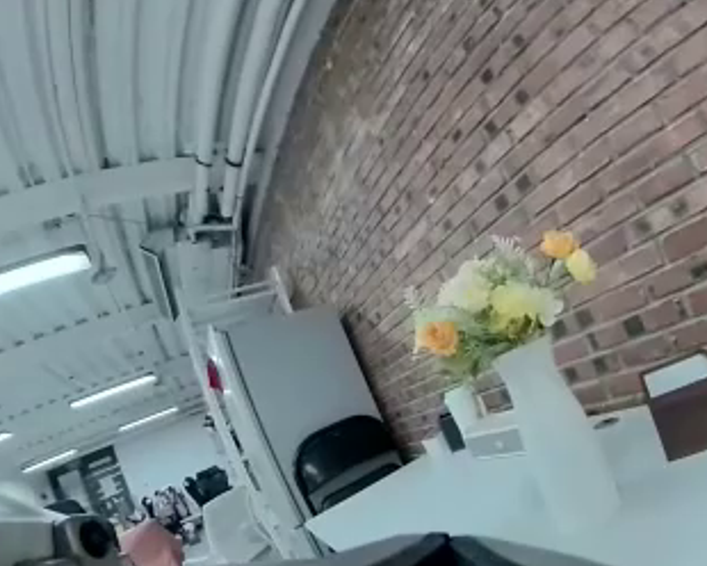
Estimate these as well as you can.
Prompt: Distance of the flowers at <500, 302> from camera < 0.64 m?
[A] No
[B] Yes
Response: [B] Yes

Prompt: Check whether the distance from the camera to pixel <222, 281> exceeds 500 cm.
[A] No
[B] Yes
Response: [A] No

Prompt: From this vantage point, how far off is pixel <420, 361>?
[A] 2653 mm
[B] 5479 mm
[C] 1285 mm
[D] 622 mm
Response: [C] 1285 mm

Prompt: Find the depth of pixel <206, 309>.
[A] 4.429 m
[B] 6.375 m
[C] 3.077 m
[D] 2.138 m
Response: [D] 2.138 m

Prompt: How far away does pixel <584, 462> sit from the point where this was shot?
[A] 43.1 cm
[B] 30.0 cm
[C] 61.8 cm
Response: [B] 30.0 cm

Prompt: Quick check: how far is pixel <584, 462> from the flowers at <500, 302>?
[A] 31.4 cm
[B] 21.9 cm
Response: [B] 21.9 cm

